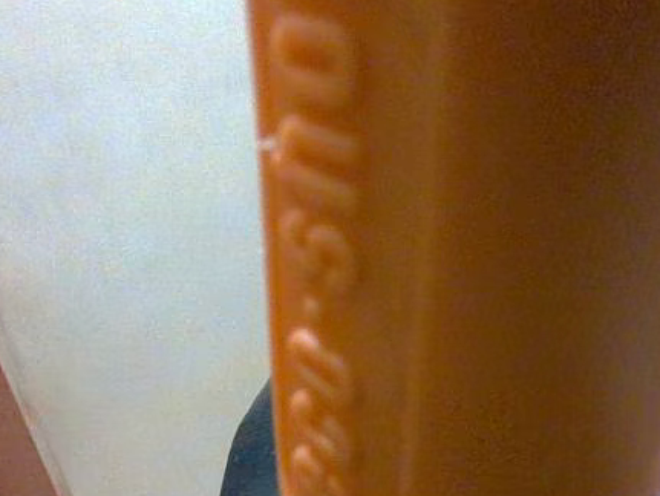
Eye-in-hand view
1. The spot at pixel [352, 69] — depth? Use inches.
1.8
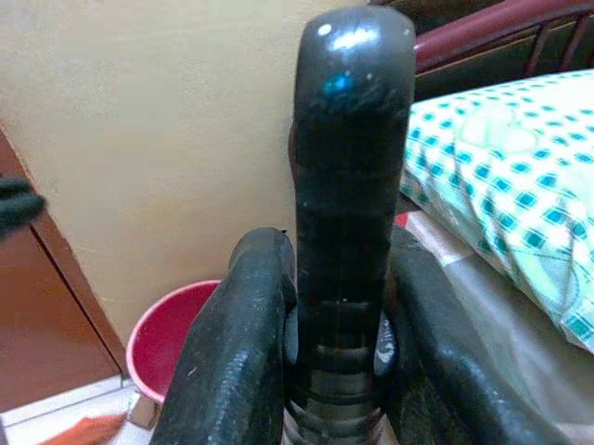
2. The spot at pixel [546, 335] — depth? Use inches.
14.0
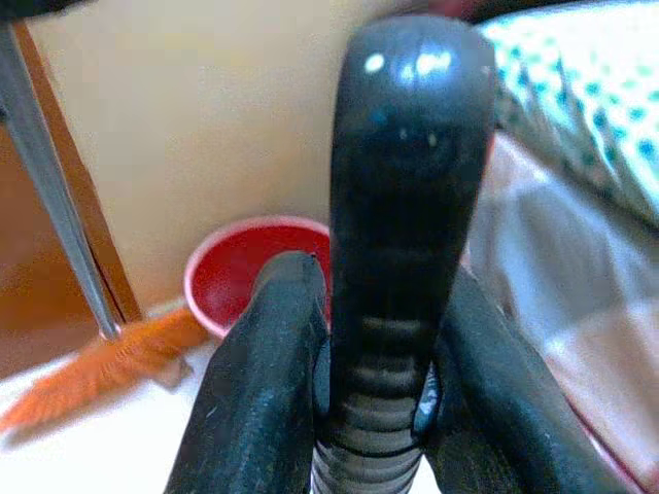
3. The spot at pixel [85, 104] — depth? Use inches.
21.5
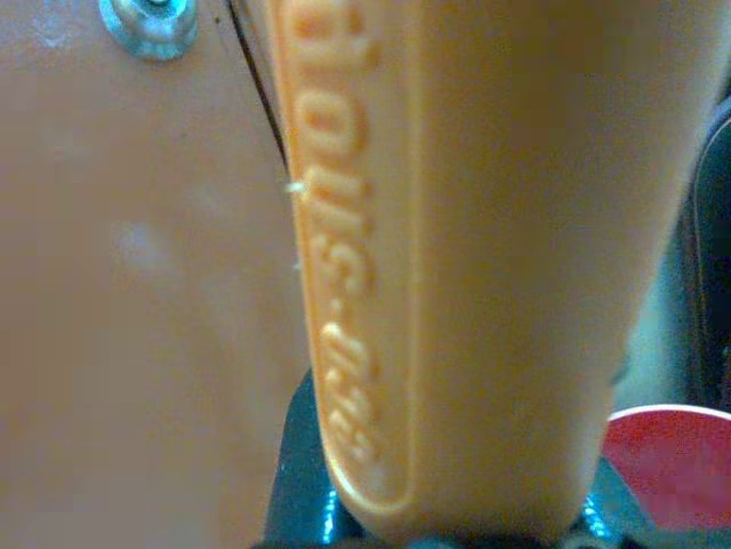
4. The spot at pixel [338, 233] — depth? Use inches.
2.1
